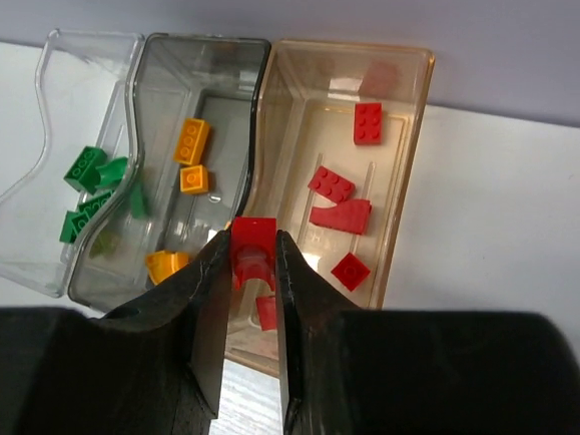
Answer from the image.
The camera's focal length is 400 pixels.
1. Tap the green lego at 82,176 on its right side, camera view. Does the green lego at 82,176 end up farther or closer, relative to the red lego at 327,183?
farther
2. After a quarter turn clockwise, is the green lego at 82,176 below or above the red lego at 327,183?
above
